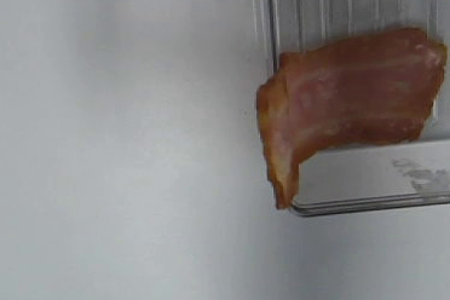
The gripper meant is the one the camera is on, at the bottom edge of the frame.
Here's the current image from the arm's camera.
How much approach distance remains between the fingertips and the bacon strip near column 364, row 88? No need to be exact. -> Around 14 centimeters to go.
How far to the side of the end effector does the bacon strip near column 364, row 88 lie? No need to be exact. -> 6 centimeters right, approximately.
